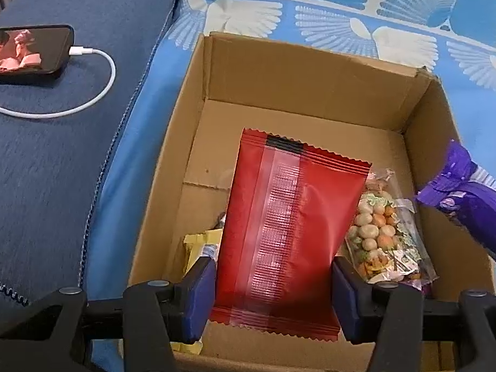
1. In image terms, which way, right or left, should the gripper shift to go from the phone over to the red packet at (292,200)?
Right.
2. If the picture were mirrored vertically, on which side of the phone would the red packet at (292,200) show up, left or right?
Right.
3. Scanning upward from the bottom edge of the image, which of the phone or the red packet at (292,200) do you hit last?
The phone.
4. Sorting items by how far they are from the camera, closest first, does the phone come after the red packet at (292,200)?
Yes.
5. Would the phone need a longer hook than the red packet at (292,200) to pull it in to the camera?
Yes.
